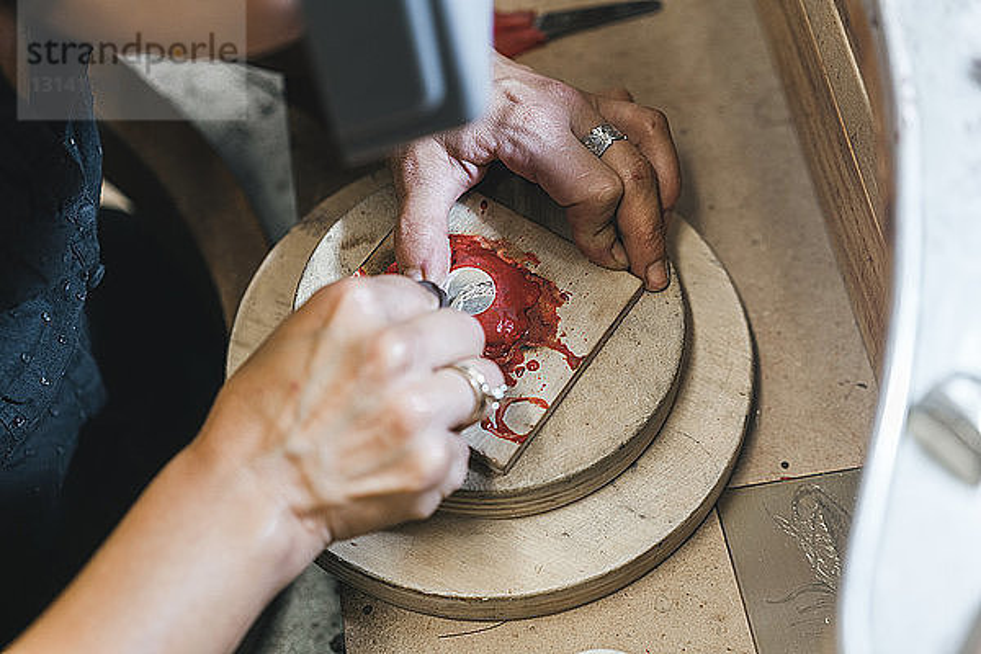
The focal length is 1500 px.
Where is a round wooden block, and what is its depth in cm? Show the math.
Pixel: (573, 528)
Edges: (229, 371), (734, 455)
Span in the image = sqrt((734 - 229)^2 + (455 - 371)^2) = 512 px
True span: about 21.0 cm
Distance from the camera = focal length * true span / span in the image = 1500 * 21.0 / 512 = 61.5 cm
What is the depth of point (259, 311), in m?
0.680
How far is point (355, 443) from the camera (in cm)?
51.6
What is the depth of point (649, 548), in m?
0.610
